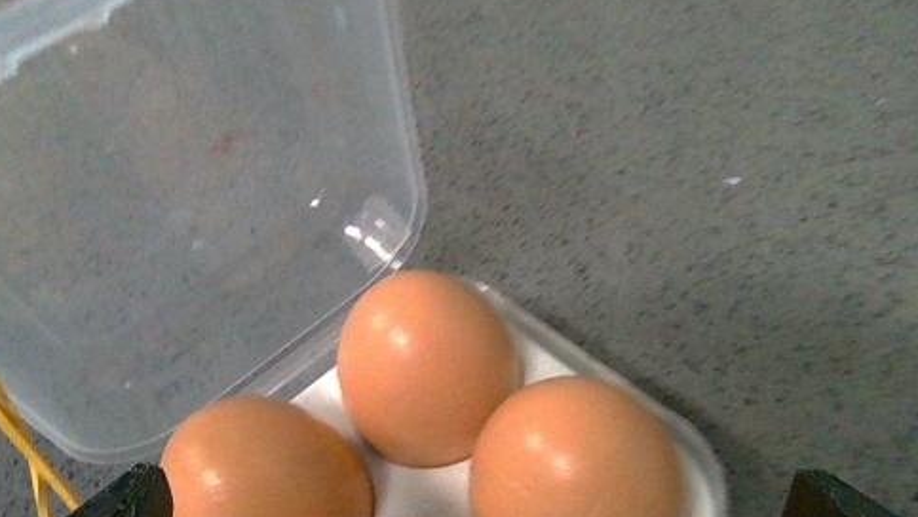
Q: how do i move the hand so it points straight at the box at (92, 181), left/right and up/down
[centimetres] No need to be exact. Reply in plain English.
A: Aligning the claw with the box at (92, 181) in the tool frame takes 6 cm to the left and 2 cm up.
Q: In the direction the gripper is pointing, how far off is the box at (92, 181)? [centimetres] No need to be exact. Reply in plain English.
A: Along where the gripper points, the separation between its tips and the box at (92, 181) is 5 cm.
